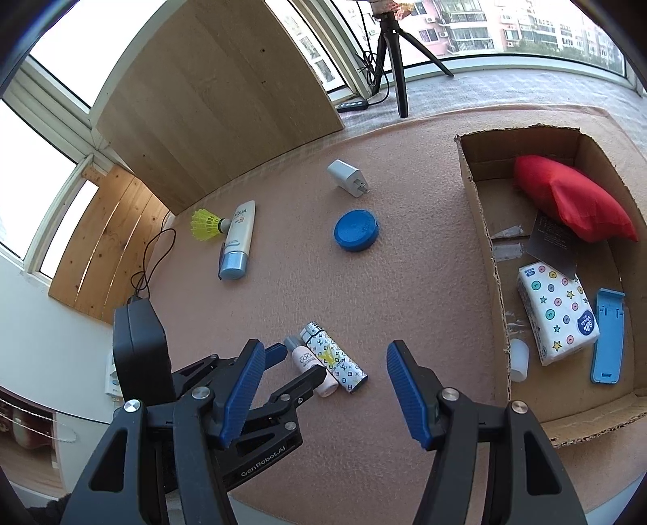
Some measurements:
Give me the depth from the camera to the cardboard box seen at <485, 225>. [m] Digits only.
0.145

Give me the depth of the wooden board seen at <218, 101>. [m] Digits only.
0.354

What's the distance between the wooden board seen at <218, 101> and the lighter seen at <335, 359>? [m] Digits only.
0.485

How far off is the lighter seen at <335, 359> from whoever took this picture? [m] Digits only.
0.217

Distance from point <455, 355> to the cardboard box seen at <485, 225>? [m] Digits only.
0.105

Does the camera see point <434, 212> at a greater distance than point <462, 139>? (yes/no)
Yes

